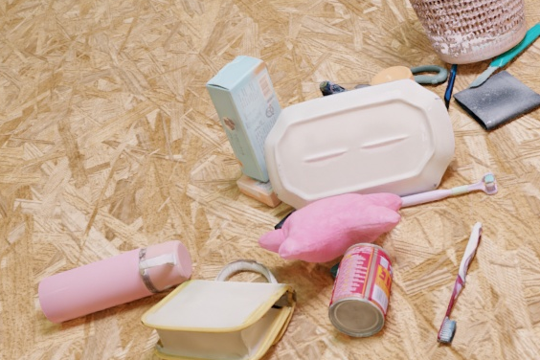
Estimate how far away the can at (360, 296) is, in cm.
102.9
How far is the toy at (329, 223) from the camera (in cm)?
112.1
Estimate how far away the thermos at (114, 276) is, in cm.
117.7
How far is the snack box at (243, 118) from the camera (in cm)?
125.8
